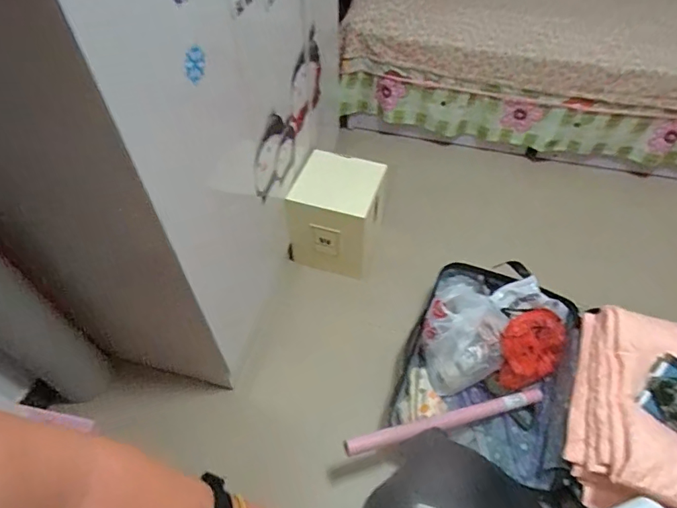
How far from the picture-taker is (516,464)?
3.803 ft

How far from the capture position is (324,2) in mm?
1468

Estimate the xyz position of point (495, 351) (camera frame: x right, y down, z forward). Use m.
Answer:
(0.442, 0.272, 1.270)

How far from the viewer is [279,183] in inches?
51.98

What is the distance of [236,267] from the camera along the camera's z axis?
61.65 inches

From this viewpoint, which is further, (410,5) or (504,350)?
(410,5)

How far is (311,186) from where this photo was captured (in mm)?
1416

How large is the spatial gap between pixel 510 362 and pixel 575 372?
16.2 cm

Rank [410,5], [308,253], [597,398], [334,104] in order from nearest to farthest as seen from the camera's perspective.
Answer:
1. [597,398]
2. [308,253]
3. [410,5]
4. [334,104]

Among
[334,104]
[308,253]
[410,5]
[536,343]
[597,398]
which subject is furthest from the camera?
[334,104]

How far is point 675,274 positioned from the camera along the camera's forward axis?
66.83 inches

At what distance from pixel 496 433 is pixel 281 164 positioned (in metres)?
0.941

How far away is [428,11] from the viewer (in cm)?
174.9

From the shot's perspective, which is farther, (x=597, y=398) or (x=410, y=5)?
(x=410, y=5)

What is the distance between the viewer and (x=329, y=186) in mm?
1417

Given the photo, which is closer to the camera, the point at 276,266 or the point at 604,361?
the point at 604,361

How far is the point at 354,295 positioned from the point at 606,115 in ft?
3.868

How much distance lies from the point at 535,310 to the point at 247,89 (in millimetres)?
1153

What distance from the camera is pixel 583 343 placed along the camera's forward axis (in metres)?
1.210

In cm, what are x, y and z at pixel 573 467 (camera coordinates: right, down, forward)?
(52.6, 47.8, 101.4)

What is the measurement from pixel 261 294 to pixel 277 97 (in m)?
0.714

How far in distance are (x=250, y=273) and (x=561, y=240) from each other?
1.333m

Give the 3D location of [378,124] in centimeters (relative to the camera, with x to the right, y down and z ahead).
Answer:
(18.0, -58.3, 204.1)
